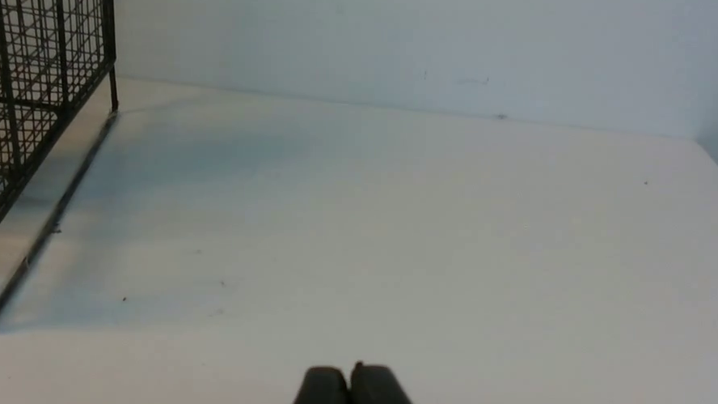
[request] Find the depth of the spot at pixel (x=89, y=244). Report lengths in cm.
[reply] about 38.3 centimeters
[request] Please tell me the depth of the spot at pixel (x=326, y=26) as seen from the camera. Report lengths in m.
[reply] about 0.549 meters
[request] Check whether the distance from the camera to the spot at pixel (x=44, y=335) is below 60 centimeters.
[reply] yep
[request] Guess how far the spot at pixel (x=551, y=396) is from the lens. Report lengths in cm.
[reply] about 32.9 centimeters
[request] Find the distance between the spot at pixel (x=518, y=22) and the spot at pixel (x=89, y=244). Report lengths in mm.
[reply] about 343 millimeters
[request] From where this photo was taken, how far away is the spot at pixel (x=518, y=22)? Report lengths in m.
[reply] about 0.547 meters
